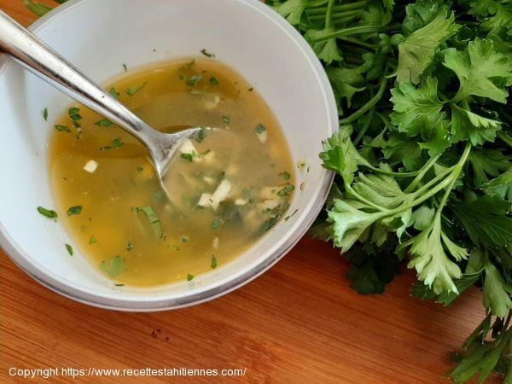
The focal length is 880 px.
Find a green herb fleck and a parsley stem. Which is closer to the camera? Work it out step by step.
Green herb fleck: pixel (151, 220), depth: about 33.1 cm
Parsley stem: pixel (440, 185), depth: about 28.9 cm
Depths: 28.9 < 33.1
Closer: parsley stem
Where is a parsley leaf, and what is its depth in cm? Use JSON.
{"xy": [421, 114], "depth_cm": 29.3}
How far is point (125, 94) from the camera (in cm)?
35.8
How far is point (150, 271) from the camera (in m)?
0.320
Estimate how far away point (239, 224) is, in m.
0.330
